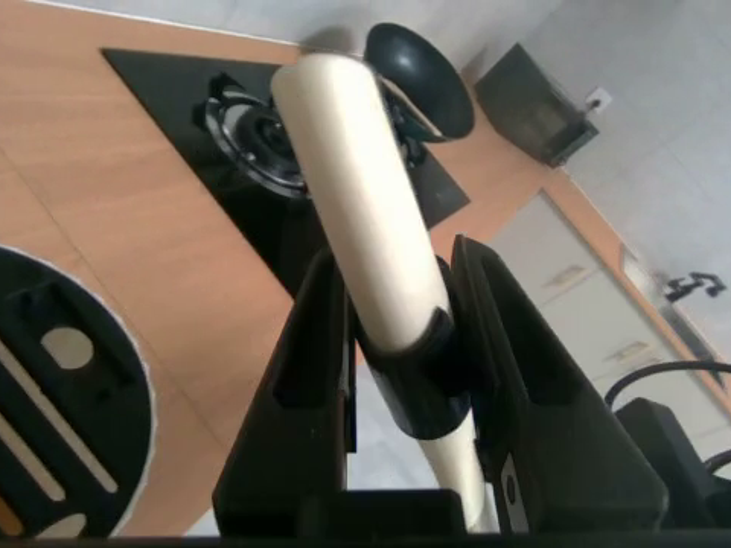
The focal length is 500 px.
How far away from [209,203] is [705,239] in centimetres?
151.4

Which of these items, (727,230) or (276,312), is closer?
(276,312)

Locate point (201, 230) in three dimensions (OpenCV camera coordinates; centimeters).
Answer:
(-18.5, -4.9, 55.4)

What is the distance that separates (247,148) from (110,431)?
0.557 meters

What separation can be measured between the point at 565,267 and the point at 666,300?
1.121 ft

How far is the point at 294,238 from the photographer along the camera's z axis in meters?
0.668

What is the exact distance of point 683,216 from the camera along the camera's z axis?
150.4cm

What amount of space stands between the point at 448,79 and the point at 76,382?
38.59 inches

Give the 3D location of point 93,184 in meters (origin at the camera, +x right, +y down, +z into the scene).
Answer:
(-0.270, -0.088, 0.486)

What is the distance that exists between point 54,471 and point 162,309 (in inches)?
12.12

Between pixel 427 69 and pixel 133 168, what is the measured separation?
2.235ft

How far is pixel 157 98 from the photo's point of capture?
62.3 centimetres

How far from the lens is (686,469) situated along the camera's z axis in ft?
0.567

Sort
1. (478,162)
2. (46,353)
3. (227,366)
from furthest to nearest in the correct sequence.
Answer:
(478,162), (227,366), (46,353)

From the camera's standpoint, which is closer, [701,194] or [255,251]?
[255,251]

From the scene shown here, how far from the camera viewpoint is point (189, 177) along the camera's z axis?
0.588 m

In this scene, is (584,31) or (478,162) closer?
(478,162)

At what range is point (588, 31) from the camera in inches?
59.46

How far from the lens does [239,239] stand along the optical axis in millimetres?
588

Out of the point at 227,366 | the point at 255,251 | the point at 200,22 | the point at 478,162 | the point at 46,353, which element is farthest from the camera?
the point at 478,162

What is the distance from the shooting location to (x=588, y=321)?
4.967ft

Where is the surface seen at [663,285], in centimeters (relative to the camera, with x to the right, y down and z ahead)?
(93.2, 3.5, 153.8)

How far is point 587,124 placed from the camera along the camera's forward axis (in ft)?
4.865
